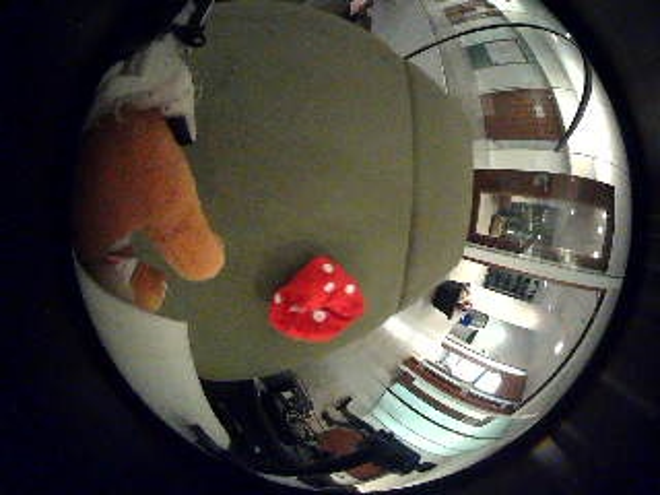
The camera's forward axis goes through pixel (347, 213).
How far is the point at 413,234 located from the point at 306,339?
11.95 inches

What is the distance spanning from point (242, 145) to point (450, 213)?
58.0 cm

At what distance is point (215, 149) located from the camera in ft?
0.416

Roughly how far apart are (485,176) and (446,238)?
4.628ft

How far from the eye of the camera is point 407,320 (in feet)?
4.358

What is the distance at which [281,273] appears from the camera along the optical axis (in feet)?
0.609

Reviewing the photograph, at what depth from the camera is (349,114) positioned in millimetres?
213

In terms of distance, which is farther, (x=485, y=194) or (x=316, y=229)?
(x=485, y=194)

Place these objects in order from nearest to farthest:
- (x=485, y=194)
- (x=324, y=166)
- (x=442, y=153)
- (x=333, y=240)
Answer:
(x=324, y=166), (x=333, y=240), (x=442, y=153), (x=485, y=194)

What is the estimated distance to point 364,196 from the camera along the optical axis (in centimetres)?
24.7

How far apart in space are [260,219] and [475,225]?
72.61 inches

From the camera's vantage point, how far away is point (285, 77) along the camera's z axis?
0.501ft

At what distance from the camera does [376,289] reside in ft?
0.988

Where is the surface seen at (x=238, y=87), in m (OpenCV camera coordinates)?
(-0.133, -0.147, 0.124)

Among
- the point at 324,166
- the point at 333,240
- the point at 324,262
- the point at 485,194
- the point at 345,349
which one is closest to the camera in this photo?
the point at 324,262

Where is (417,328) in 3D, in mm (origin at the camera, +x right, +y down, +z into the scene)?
(893, 1547, 1550)

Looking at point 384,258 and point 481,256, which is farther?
point 481,256

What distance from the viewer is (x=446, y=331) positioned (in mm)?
2628

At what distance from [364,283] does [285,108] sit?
313mm

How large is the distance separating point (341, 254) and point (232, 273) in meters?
0.158

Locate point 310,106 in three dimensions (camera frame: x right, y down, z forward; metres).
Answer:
(-0.052, -0.140, 0.179)

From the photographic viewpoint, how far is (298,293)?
139mm
